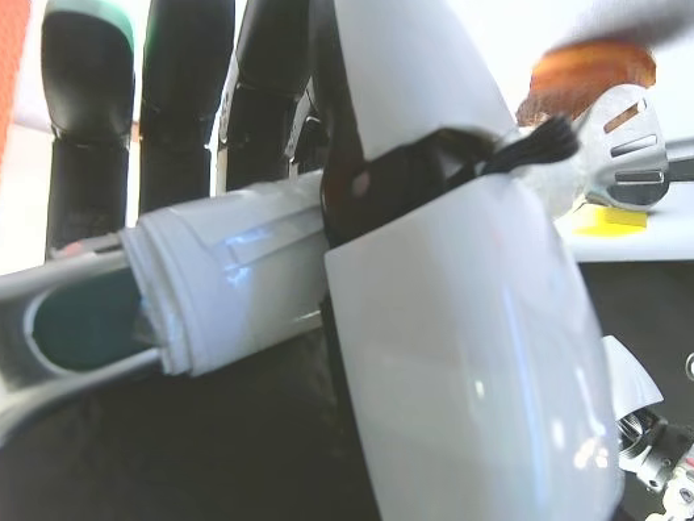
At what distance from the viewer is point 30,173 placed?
338 mm

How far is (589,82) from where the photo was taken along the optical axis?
0.572 ft

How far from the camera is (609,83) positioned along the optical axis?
17.2 cm

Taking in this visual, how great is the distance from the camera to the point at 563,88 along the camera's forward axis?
0.179 metres
